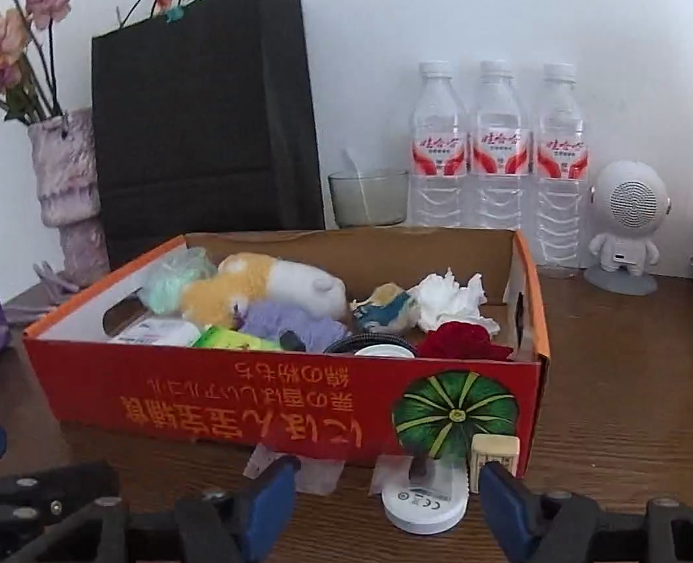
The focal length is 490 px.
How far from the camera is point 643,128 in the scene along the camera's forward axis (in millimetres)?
442

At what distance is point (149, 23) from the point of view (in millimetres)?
466

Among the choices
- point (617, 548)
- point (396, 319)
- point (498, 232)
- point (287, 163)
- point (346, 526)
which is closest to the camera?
point (617, 548)

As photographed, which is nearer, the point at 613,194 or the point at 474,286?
the point at 474,286

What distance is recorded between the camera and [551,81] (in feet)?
1.418

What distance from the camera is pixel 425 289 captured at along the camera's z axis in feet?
1.247

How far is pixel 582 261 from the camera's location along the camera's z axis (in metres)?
0.480

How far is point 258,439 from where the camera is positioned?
0.256m

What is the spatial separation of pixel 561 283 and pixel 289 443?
1.125 ft

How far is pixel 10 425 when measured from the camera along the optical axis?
1.009 ft

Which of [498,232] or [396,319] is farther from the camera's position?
[498,232]

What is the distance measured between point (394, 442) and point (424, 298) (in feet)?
0.532

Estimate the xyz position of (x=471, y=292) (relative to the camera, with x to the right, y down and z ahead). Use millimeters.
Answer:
(97, 7, 372)

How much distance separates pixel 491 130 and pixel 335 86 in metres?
0.191

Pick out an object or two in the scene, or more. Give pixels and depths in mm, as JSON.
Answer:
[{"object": "table", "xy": [681, 474], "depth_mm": 202}]

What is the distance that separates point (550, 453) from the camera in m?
0.238

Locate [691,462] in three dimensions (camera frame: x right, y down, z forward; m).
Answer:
(0.192, 0.095, 0.208)

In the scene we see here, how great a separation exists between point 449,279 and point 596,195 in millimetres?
194
